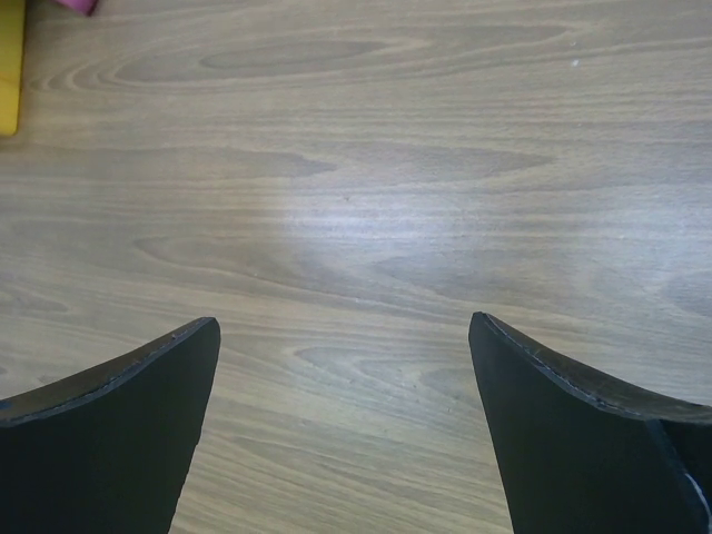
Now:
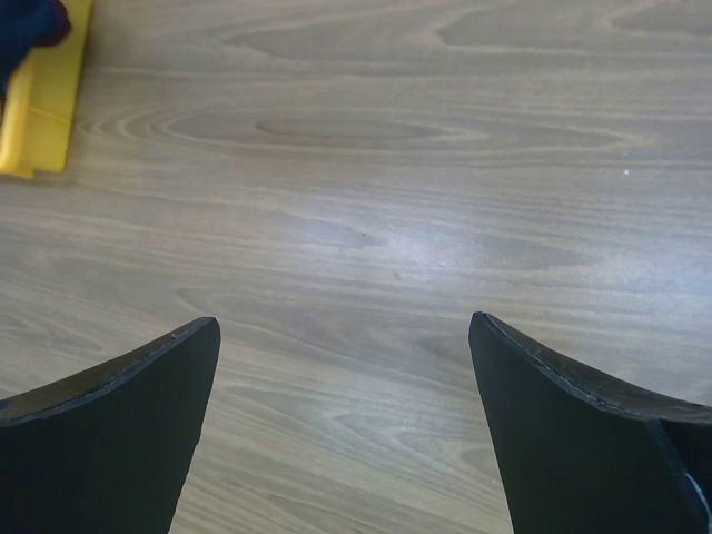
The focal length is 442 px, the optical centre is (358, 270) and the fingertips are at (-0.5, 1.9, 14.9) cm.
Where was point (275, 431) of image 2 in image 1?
[236, 373]
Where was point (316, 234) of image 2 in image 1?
[266, 167]
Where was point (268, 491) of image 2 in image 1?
[235, 434]
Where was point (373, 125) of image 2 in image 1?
[315, 46]
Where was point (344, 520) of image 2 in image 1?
[310, 456]
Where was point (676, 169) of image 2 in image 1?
[627, 53]
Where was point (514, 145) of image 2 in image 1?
[459, 48]
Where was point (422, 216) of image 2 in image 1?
[369, 135]
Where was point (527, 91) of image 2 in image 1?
out of view
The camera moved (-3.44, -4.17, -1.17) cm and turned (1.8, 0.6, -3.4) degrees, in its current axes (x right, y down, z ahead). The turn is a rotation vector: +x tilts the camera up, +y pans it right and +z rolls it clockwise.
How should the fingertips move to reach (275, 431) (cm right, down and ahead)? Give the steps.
Match in image 1: (236, 373)
Lens distortion: small
With the camera's turn undone = (236, 373) rotated by (-1.8, -0.6, 3.4) degrees = (224, 380)
Parallax in x = 224 - 275 = -51 px
Pixels from centre = 224 - 358 = -134 px
Depth = (focal length * move right - pixels from centre * move ahead) / parallax = (442 * (-3.44) - (-134) * (-1.17)) / (-51) = (-1520.48 - 156.78) / (-51) = -1677.26 / (-51) = 32.9 cm
Right of the camera = (x - centre x) * depth / focal length = (275 - 358) * 32.9 / 442 = -6.2 cm
Down from the camera = (y - centre y) * depth / focal length = (431 - 270) * 32.9 / 442 = 12.0 cm
Offset = (right, down, depth) - fingertips = (-6.2, 12.0, 32.9) - (-0.5, 1.9, 14.9) = (-5.7, 10.1, 18.0) cm
If I closed now, would that point be between the fingertips? no
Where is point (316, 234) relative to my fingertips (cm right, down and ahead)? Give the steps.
Match in image 1: (266, 167)
Lens distortion: small
With the camera's turn undone = (266, 167) rotated by (-1.8, -0.6, 3.4) degrees = (268, 176)
Parallax in y = 176 - 234 = -58 px
Pixels from centre = 176 - 270 = -94 px
Depth = (focal length * move down - pixels from centre * move ahead) / parallax = (442 * (-4.17) - (-94) * (-1.17)) / (-58) = (-1843.14 - 109.98) / (-58) = -1953.12 / (-58) = 33.7 cm
Right of the camera = (x - centre x) * depth / focal length = (316 - 358) * 33.7 / 442 = -3.2 cm
Down from the camera = (y - centre y) * depth / focal length = (234 - 270) * 33.7 / 442 = -2.7 cm
Offset = (right, down, depth) - fingertips = (-3.2, -2.7, 33.7) - (-0.5, 1.9, 14.9) = (-2.7, -4.6, 18.8) cm
If I closed now, would that point be between the fingertips? no
